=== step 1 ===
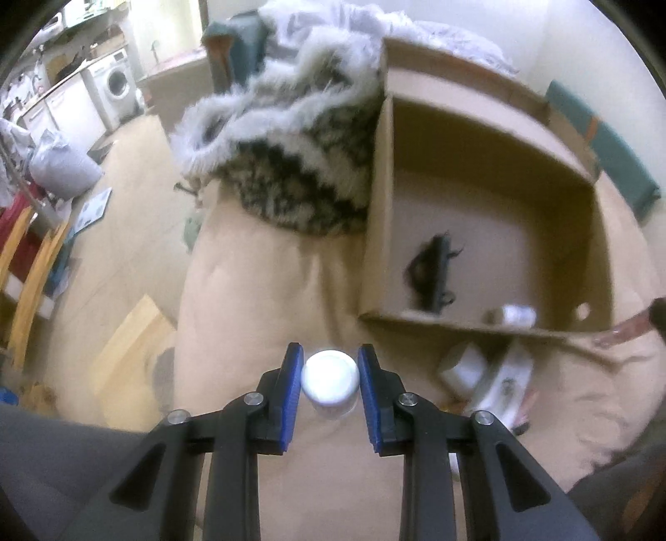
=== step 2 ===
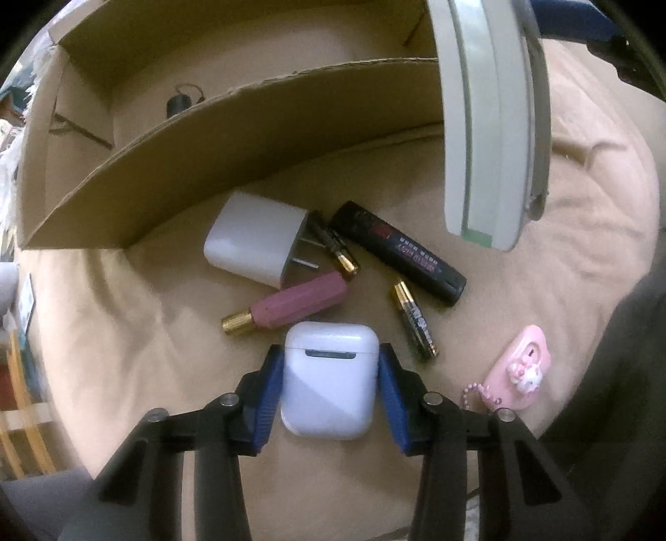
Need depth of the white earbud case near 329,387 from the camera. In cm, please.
10.0 cm
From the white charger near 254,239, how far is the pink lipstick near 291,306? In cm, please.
3.7 cm
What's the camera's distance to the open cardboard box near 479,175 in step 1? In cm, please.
24.4 cm
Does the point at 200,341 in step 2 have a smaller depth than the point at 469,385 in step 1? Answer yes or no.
yes
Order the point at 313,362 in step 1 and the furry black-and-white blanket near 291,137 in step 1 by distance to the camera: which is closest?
the point at 313,362 in step 1
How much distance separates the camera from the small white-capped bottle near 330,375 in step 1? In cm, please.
10.2 cm
